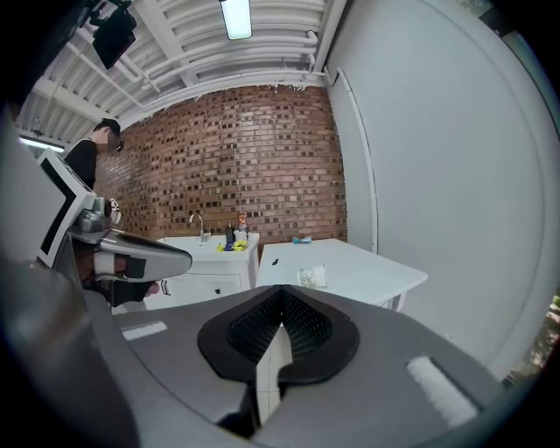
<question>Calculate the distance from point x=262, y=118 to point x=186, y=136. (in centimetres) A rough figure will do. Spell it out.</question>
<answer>Eighty-two centimetres.</answer>
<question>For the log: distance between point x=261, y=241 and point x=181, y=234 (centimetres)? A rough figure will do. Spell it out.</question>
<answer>Eighty-two centimetres.</answer>
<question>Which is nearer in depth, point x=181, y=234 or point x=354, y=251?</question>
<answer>Point x=354, y=251.</answer>
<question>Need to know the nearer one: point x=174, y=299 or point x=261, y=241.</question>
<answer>Point x=174, y=299.</answer>
